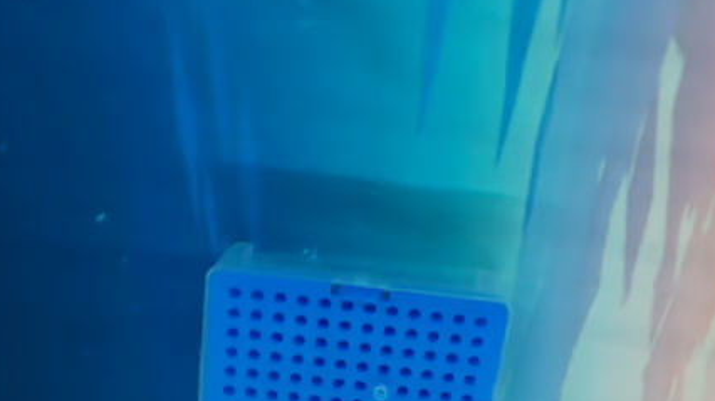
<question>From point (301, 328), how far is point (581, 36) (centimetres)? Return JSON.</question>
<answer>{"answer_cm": 16.2}</answer>
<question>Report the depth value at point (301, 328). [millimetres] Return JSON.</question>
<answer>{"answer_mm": 307}</answer>
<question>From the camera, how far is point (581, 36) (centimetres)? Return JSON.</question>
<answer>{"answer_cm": 30.0}</answer>
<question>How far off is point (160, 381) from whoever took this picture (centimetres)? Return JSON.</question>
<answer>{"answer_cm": 35.5}</answer>
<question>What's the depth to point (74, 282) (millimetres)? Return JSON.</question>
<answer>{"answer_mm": 345}</answer>
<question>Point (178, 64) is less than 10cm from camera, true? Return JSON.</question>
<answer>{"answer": false}</answer>
